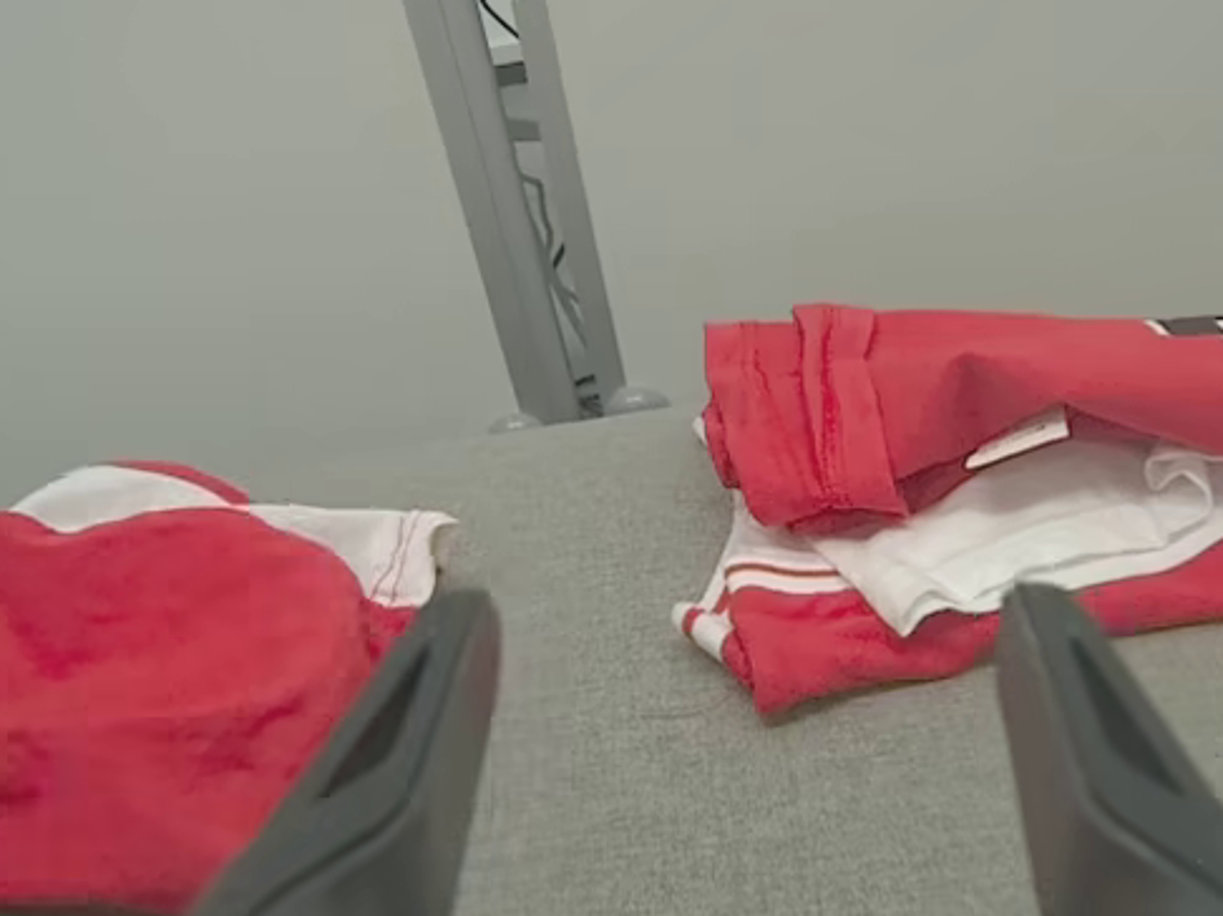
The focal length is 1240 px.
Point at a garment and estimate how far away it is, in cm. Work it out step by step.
Location: (884, 411)
Endpoints: (1084, 320), (1148, 629)
Apparent span = √((1148 - 1084)² + (629 - 320)²) = 316 px
Actual span ≈ 7.7 cm
Distance = focal length · actual span / apparent span = 1240 · 7.7 / 316 = 30.2 cm
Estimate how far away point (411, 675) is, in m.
0.093
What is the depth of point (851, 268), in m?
0.724
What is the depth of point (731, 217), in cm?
70.5
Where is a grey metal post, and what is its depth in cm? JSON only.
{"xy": [481, 172], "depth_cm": 68.1}
